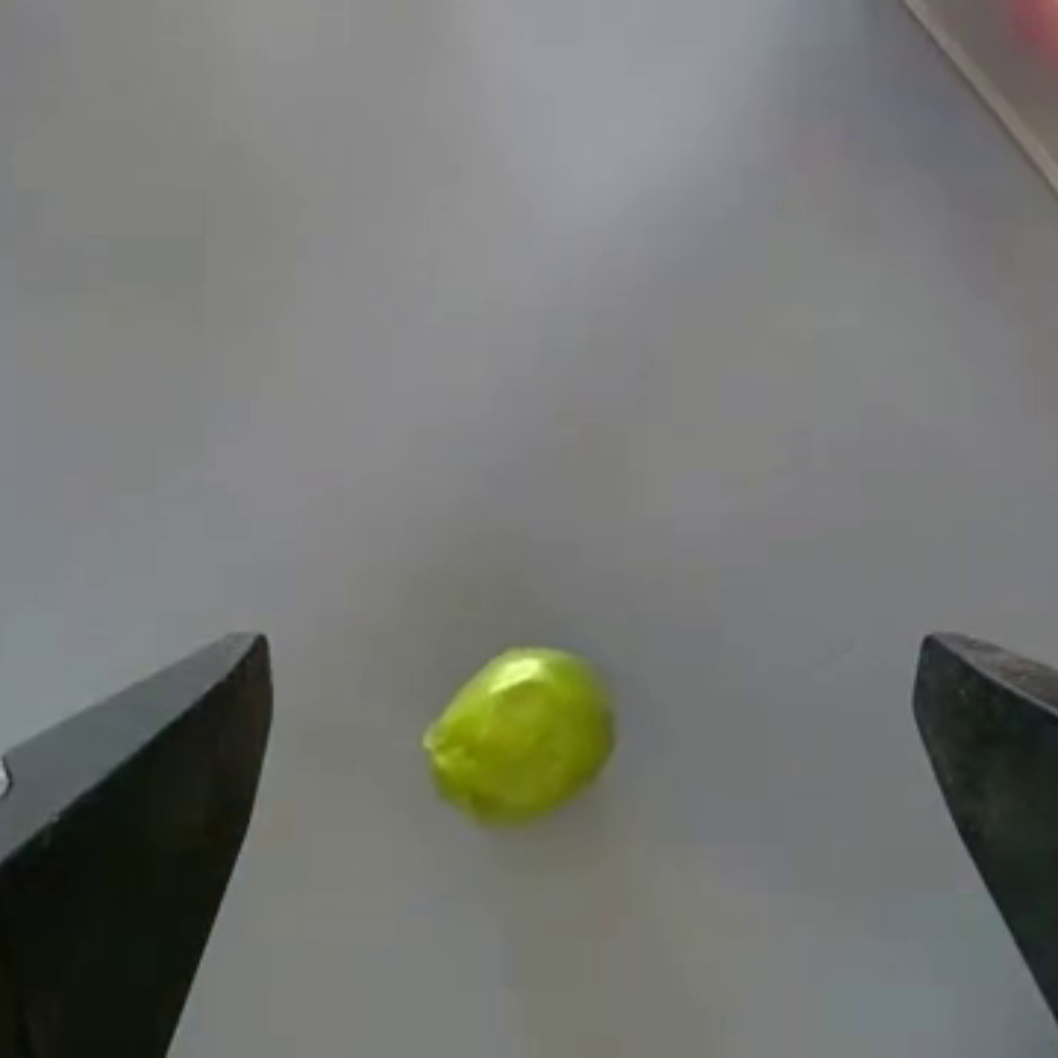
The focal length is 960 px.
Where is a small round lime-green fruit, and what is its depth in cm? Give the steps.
Pixel: (521, 736)
Edges: (457, 803), (590, 670)
Apparent size = sqrt((590 - 457)**2 + (803 - 670)**2) = 188 px
Physical size ~ 5.0 cm
Depth = focal length * physical size / apparent size = 960 * 5.0 / 188 = 25.5 cm
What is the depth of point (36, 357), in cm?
31.6
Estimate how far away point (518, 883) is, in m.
0.285
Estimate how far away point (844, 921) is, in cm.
27.5
